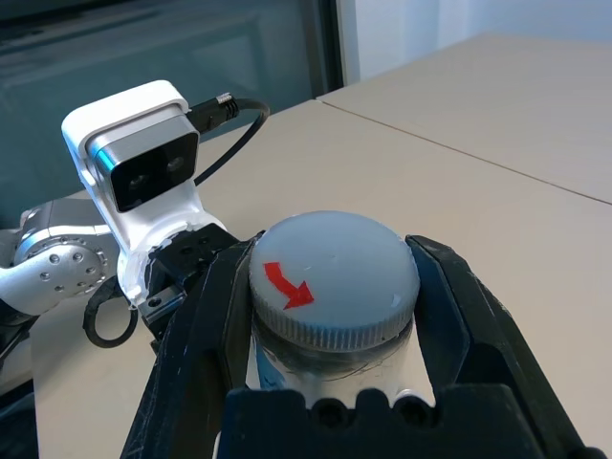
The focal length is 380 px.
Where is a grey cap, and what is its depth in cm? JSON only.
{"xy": [335, 276], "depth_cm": 10.4}
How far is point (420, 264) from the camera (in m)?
0.112
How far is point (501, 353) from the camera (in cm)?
7.7
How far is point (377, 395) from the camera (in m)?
0.063
